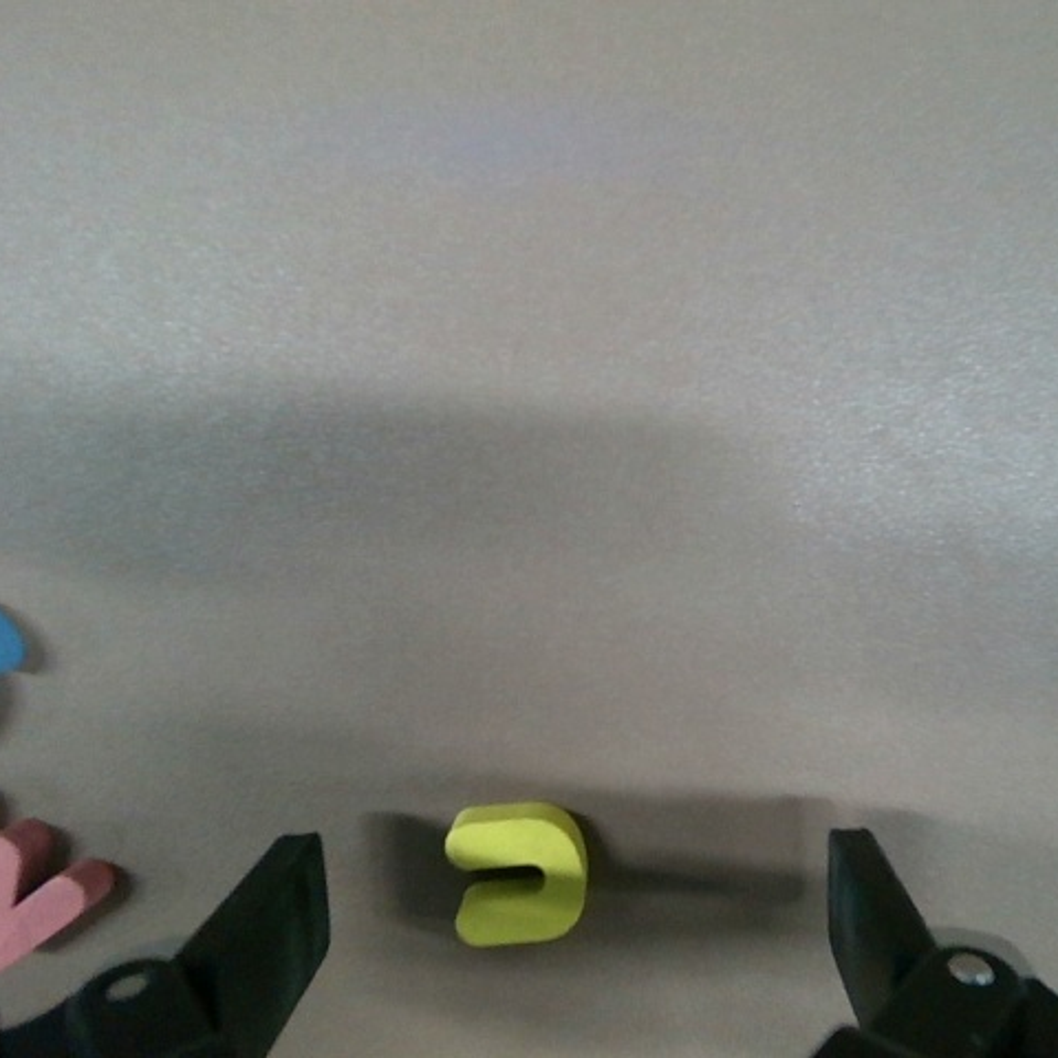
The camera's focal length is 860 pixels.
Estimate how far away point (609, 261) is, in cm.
14.9
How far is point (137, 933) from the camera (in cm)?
16.2
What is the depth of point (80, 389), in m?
0.15
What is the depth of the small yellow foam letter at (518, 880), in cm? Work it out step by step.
Real size ≈ 2.4 cm
Edge pixels: (511, 805), (525, 941)
Apparent size = √((525 - 511)² + (941 - 805)²) = 137 px
Depth = focal length × real size / apparent size = 860 × 2.4 / 137 = 15.1 cm
